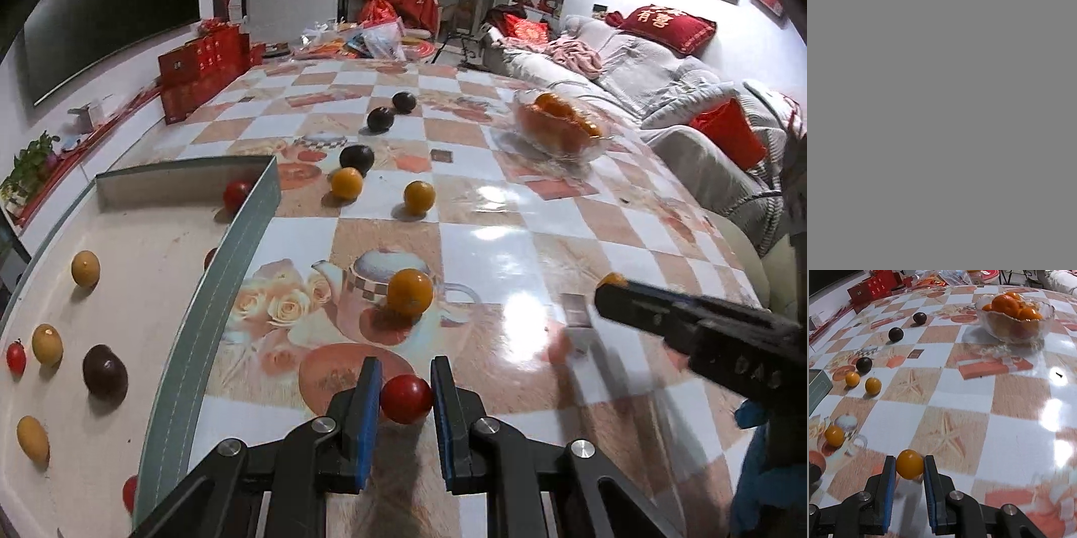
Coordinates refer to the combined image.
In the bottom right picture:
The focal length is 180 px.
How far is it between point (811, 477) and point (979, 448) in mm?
158

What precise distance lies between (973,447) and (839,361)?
1.011ft

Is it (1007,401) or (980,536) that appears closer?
(980,536)

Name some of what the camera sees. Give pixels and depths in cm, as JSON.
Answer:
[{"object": "yellow-orange fruit", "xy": [909, 464], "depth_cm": 11.2}]

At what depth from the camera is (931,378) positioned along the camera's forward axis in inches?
8.52

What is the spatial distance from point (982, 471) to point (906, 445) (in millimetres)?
73

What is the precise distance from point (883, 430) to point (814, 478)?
8.8 cm

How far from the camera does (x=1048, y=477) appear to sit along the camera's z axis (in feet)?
0.39

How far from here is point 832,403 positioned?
226 millimetres

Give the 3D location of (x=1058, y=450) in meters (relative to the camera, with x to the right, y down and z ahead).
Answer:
(0.103, 0.037, 0.130)

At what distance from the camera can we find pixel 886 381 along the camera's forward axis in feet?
0.76

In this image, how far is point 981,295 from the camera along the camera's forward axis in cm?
39.4

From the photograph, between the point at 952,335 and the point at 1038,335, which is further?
the point at 952,335

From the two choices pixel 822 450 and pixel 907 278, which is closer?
pixel 822 450

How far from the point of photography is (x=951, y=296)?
1.362 ft

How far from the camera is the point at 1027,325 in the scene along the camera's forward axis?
19.1 cm

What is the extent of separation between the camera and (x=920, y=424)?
173mm

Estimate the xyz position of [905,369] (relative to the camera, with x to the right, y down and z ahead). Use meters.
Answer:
(-0.050, -0.047, 0.239)
